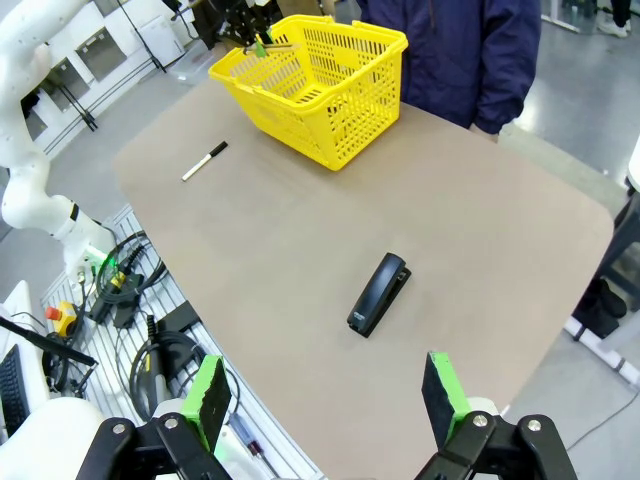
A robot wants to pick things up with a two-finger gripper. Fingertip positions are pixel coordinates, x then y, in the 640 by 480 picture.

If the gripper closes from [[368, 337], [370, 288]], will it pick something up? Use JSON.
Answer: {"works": false, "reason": "finger_hits_object"}

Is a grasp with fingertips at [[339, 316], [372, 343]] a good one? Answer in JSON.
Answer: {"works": false, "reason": "off_balance"}

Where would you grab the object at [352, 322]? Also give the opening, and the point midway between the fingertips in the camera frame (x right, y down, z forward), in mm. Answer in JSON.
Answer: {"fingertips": [[359, 288], [395, 312]], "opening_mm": 65, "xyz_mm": [80, 72, 503]}

